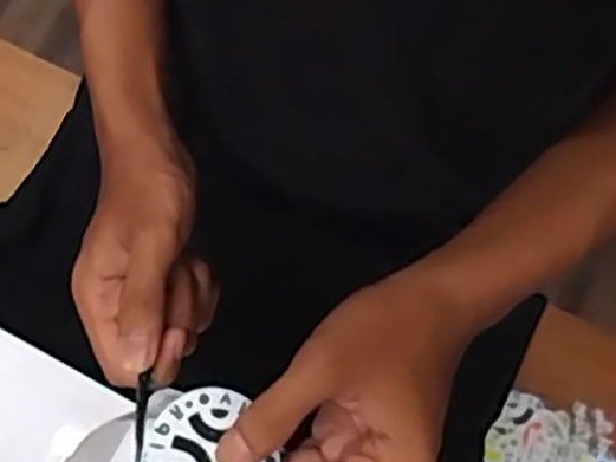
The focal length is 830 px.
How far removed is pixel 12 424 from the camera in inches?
20.88

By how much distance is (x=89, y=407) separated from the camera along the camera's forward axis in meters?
0.530

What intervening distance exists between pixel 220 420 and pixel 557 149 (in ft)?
0.687

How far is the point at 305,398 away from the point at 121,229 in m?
0.120

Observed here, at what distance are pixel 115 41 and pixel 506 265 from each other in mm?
229

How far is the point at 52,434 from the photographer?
0.529m

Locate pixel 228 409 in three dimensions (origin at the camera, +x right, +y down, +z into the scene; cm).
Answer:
(-3.8, 8.2, 38.8)

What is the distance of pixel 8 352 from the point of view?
1.763 ft

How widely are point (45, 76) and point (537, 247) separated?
20.47 inches

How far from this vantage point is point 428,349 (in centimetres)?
37.5

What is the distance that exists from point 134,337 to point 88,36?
0.169 metres

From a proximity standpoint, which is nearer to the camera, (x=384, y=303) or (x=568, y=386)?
(x=384, y=303)

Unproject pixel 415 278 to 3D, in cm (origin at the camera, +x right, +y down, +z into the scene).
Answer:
(4.7, 2.1, 39.5)

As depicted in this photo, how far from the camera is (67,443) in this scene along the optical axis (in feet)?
1.730

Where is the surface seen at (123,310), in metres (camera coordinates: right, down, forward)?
(-0.088, 0.038, 0.388)

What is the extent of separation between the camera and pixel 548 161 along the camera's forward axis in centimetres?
42.7

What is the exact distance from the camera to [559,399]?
2.457ft

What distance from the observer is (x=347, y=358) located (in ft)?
1.212

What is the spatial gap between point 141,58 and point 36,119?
0.345 metres
